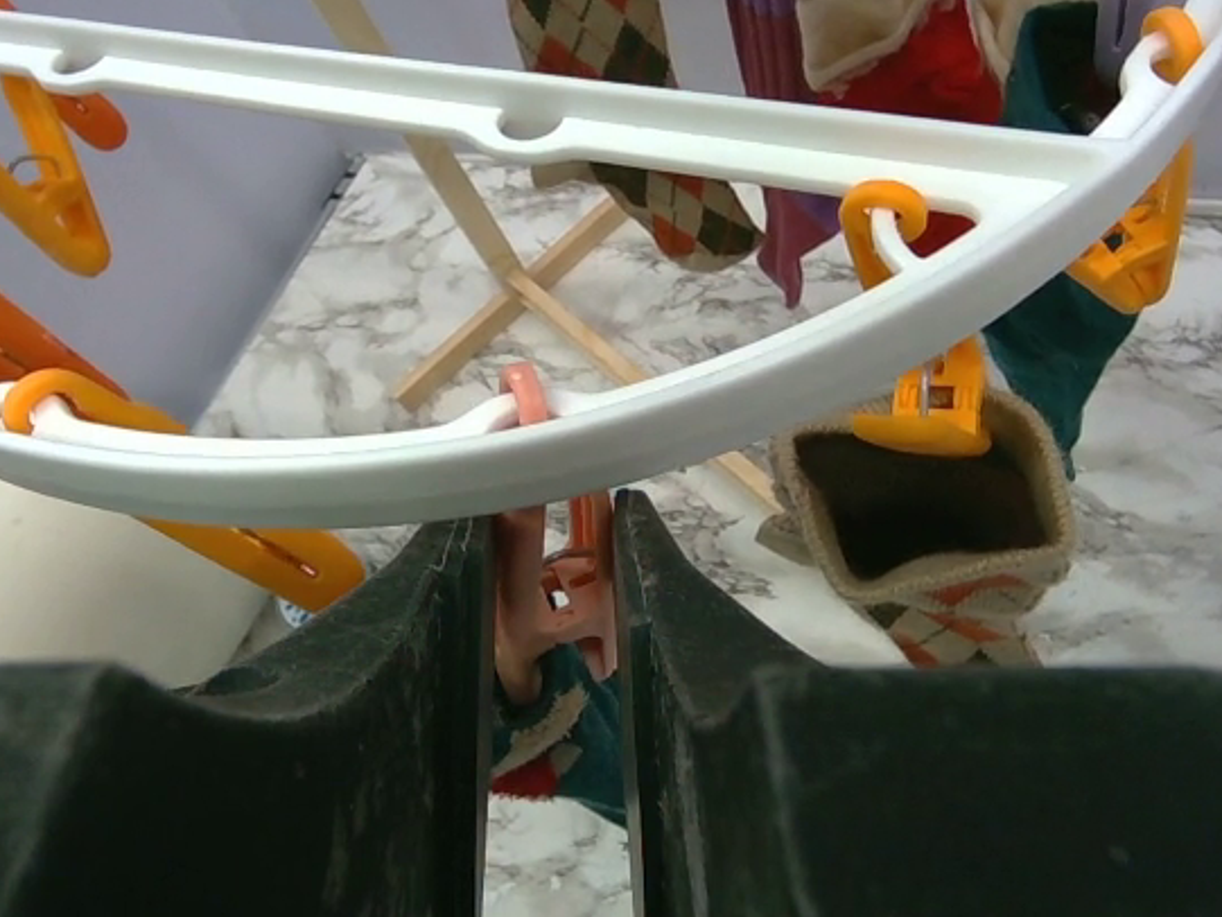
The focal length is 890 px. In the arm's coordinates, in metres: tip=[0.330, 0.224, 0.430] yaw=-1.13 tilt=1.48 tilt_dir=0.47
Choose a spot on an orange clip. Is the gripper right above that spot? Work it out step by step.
Orange clip: at (931, 421)
Spot straight below the gripper: (840, 848)
Offset right in the picture ≈ 0.064 m
Offset up in the picture ≈ 0.018 m
Picture right, in the arm's axes = (cos(yaw), sin(yaw)) = (cos(-1.13), sin(-1.13)) = (0.427, -0.904)
Picture up, in the arm's axes = (-sin(yaw), cos(yaw)) = (0.904, 0.427)
Move = offset right × picture right + offset up × picture up = 0.064 × (0.427, -0.904) + 0.018 × (0.904, 0.427) = (0.044, -0.050) m
New position = tip + move = (0.330, 0.224) + (0.044, -0.050) = (0.374, 0.174) m
Distance to move = √(0.044² + (-0.050)²) = 0.067 m
Lined up (within 0.02 m)? 0.067 ≥ 0.02, so no
